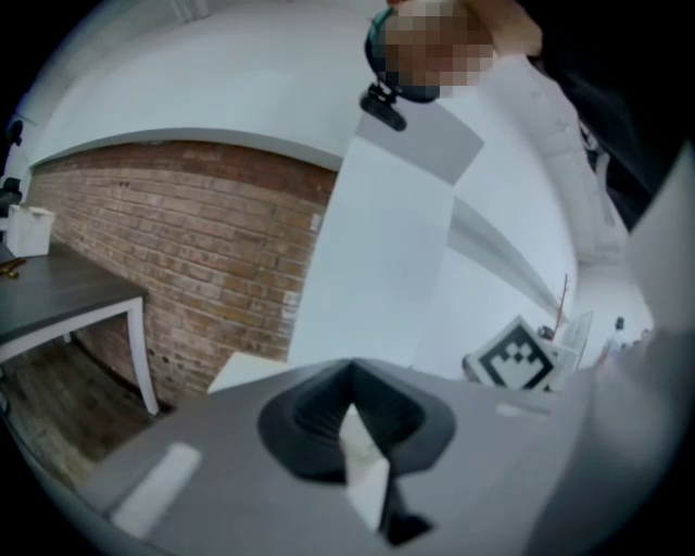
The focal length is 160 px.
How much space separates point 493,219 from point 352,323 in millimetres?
794

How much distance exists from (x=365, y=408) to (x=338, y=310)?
13.60 inches

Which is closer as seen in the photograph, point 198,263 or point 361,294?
point 361,294

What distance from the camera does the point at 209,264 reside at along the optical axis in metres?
0.49

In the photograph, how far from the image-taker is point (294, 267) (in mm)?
565

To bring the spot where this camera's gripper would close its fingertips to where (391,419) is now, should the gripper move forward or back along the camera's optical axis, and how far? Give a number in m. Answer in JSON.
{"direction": "back", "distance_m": 0.043}

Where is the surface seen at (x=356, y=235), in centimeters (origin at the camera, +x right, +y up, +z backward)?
(2.3, 11.5, -42.0)

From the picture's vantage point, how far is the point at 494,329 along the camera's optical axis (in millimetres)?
904

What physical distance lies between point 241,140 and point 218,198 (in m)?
0.22

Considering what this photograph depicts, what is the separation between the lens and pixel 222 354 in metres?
0.53

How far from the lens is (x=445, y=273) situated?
28.29 inches

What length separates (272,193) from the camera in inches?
20.24

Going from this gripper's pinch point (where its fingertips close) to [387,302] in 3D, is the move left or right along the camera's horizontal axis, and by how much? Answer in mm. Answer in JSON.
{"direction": "right", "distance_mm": 105}

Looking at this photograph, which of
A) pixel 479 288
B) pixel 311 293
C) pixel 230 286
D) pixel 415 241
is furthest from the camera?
pixel 479 288

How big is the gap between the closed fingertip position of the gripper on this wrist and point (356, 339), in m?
0.36

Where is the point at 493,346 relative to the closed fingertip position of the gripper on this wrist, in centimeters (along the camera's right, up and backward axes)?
(12.7, -1.0, -0.6)

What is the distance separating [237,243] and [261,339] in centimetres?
36.4

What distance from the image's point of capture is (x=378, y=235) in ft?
1.42

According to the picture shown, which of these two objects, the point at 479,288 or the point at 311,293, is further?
the point at 479,288

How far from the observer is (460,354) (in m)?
0.82

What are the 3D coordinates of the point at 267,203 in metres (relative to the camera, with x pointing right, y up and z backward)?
(-0.283, 0.267, -0.516)

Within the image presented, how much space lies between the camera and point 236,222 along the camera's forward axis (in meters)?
0.50

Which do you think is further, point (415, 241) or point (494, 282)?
point (494, 282)

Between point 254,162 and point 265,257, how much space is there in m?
0.36

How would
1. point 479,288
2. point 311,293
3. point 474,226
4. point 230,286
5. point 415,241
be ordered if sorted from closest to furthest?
point 311,293 < point 415,241 < point 230,286 < point 474,226 < point 479,288

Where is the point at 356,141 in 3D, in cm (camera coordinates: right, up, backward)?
(2.5, 39.6, -39.1)

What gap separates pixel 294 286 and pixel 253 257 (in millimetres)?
178
